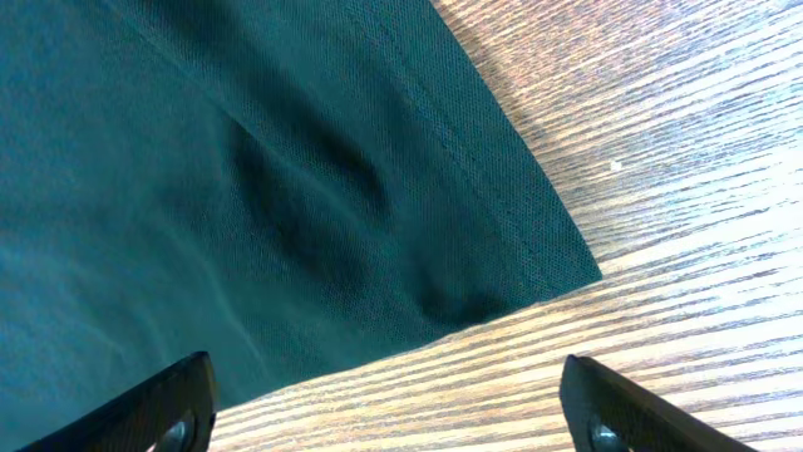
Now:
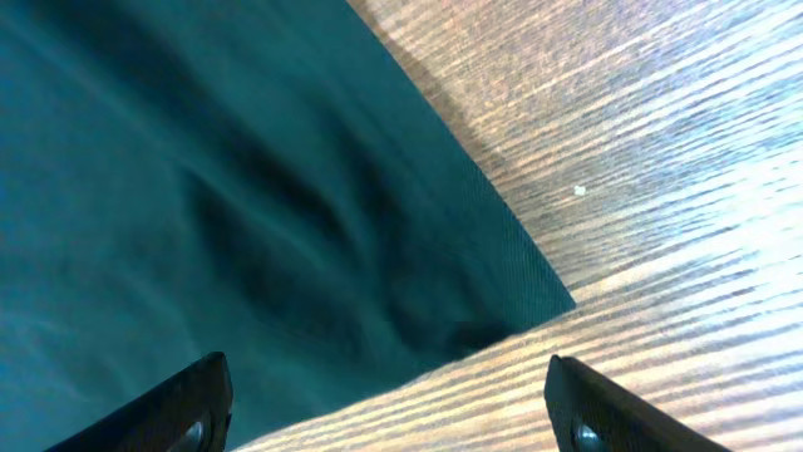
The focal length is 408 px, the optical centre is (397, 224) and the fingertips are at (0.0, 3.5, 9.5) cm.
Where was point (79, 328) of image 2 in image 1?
[111, 275]
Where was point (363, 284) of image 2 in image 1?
[395, 245]
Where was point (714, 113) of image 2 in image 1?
[758, 96]
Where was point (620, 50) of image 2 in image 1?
[671, 28]
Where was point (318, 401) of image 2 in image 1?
[339, 357]
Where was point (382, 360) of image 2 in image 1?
[404, 322]
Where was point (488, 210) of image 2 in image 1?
[525, 179]
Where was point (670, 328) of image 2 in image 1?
[689, 305]
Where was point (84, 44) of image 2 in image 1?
out of view
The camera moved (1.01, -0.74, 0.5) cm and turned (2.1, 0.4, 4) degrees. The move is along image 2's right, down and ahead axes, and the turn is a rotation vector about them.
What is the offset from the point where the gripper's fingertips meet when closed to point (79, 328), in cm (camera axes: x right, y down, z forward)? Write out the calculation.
Match in image 1: (111, 275)
Lens distortion: small
With the camera's turn undone = (111, 275) rotated by (-2.1, -0.4, -4) degrees = (110, 311)
Disparity in x = 110 − 79 = 31 px
Pixels from centre = 110 − 397 = -287 px
Depth = (focal length × move right − pixels from centre × move ahead) ÷ disparity = (408 × 1.01 − (-287) × 0.5) ÷ 31 = (412.08 − (-143.5)) ÷ 31 = 555.58 ÷ 31 = 17.9 cm
Right of the camera ≈ -14.1 cm
Down from the camera ≈ 4.6 cm
Offset = (right, down, depth) − fingertips = (-14.1, 4.6, 17.9) − (0.0, 3.5, 9.5) = (-14.1, 1.1, 8.4) cm
If I closed now, would that point be between the fingertips? no
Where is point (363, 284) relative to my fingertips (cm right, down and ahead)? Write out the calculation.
Match in image 1: (395, 245)
Lens distortion: small
With the camera's turn undone = (395, 245) rotated by (-2.1, -0.4, -4) degrees = (394, 260)
Disparity in x = 394 − 363 = 31 px
Pixels from centre = 394 − 397 = -3 px
Depth = (focal length × move right − pixels from centre × move ahead) ÷ disparity = (408 × 1.01 − (-3) × 0.5) ÷ 31 = (412.08 − (-1.5)) ÷ 31 = 413.58 ÷ 31 = 13.3 cm
Right of the camera = (x − centre x) × depth ÷ focal length = (363 − 397) × 13.3 ÷ 408 = -1.1 cm
Down from the camera = (y − centre y) × depth ÷ focal length = (284 − 224) × 13.3 ÷ 408 = 2.0 cm
Offset = (right, down, depth) − fingertips = (-1.1, 2.0, 13.3) − (0.0, 3.5, 9.5) = (-1.1, -1.5, 3.8) cm
If I closed now, would that point be between the fingertips? no
